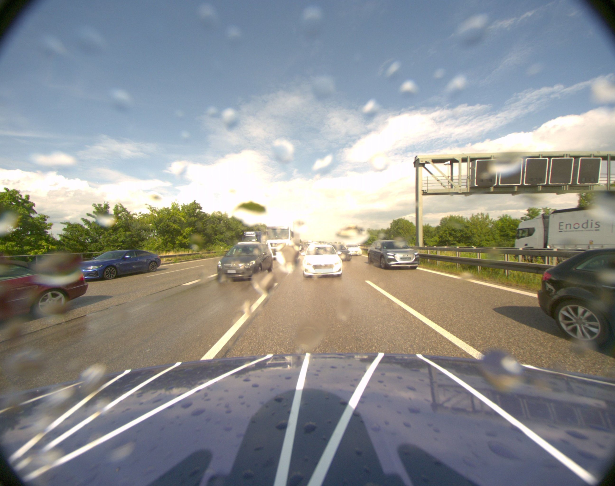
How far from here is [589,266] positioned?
10.0ft

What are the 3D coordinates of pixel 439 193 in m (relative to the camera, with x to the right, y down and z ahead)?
(9.61, -3.83, 15.85)

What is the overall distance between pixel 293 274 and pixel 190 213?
1157 inches

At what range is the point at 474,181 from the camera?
15.4m

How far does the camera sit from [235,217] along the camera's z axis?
56.0 meters

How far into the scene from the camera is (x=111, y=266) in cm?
1081

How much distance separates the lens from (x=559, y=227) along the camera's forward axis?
16441 millimetres

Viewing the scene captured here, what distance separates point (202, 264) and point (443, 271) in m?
18.0

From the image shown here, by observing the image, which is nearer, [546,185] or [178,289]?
[178,289]

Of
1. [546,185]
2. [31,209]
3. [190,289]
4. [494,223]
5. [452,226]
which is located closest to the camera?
[190,289]

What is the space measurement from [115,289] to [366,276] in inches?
418

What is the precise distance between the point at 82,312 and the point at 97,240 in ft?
89.4

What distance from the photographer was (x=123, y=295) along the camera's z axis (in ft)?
25.0

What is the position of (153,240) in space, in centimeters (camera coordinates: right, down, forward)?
(-1874, -60, 2610)

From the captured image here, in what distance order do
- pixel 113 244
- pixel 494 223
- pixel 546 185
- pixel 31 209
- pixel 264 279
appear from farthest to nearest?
1. pixel 494 223
2. pixel 113 244
3. pixel 31 209
4. pixel 546 185
5. pixel 264 279

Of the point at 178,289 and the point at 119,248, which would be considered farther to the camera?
the point at 119,248

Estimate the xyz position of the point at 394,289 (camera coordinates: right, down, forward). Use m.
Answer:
(2.94, 1.51, 7.40)

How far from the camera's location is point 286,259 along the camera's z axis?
22.1m

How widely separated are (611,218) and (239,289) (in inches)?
882

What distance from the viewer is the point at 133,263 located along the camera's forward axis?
1208 centimetres

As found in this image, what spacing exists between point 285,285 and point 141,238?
26452mm

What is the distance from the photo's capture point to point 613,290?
300 cm

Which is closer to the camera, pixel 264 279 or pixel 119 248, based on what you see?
pixel 264 279
